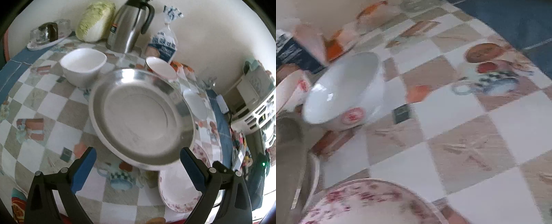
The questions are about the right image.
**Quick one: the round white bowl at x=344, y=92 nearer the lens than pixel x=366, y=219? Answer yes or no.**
no

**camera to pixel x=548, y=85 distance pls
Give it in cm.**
roughly 19.2 centimeters

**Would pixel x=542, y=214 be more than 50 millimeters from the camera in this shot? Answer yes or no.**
yes

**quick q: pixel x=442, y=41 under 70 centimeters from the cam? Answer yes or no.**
yes

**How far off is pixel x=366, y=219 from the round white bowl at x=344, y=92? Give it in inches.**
roughly 6.7 inches

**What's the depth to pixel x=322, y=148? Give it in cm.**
roughly 26.8 centimeters

